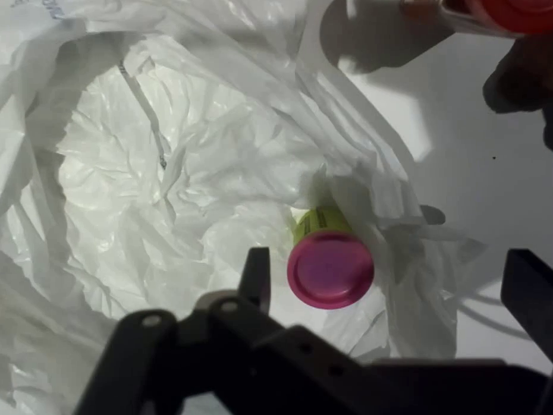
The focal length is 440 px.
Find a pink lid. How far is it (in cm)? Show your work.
Location: (331, 271)
Edges: (288, 270), (373, 270)
Apparent size = 373 - 288 = 85 px
True size ≈ 4.9 cm
Distance from the camera = focal length · true size / apparent size = 440 · 4.9 / 85 = 25.4 cm
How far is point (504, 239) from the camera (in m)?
0.310
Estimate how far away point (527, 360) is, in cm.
35.8
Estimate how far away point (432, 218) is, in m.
0.301
